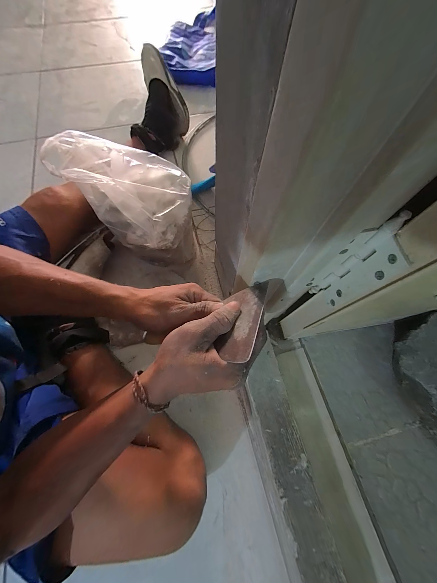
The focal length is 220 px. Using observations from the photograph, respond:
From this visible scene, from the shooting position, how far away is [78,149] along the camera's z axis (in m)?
0.395

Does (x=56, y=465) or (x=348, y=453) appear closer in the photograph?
(x=56, y=465)

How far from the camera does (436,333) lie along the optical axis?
1.204 feet

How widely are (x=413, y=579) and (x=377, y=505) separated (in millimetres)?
90

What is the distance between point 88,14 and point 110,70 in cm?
49.3

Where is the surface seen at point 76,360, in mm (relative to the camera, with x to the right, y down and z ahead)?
(-245, 119, 372)

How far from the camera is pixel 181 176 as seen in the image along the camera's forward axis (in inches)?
17.60

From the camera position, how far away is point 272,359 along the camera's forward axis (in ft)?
1.287

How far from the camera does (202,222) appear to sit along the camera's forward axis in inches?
21.98

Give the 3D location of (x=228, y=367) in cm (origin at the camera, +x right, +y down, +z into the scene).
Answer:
(0.8, 6.2, 17.7)

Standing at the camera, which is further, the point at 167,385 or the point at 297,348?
the point at 297,348

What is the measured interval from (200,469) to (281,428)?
140 millimetres

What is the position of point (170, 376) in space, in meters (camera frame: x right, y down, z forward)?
(-0.042, 0.073, 0.188)

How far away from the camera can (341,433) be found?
1.326ft

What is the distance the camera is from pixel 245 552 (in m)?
0.330

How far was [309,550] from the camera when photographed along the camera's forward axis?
0.982 feet

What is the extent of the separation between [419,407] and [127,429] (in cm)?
49.4

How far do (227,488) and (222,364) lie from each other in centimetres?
33.5

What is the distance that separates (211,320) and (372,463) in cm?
44.6

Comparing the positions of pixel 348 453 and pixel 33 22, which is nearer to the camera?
pixel 348 453

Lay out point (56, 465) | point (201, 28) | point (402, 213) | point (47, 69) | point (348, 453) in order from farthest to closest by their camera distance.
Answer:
point (201, 28), point (47, 69), point (348, 453), point (56, 465), point (402, 213)

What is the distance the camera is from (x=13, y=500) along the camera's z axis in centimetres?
20.0

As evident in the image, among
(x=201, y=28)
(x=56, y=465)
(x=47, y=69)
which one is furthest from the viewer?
(x=201, y=28)
